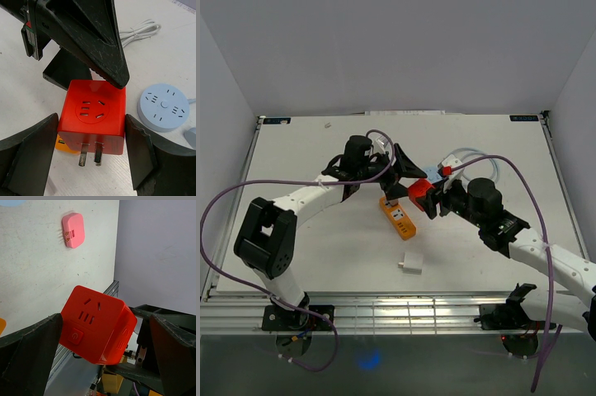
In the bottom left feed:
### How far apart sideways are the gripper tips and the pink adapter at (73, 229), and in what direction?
74 millimetres left

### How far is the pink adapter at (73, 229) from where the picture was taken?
330 millimetres

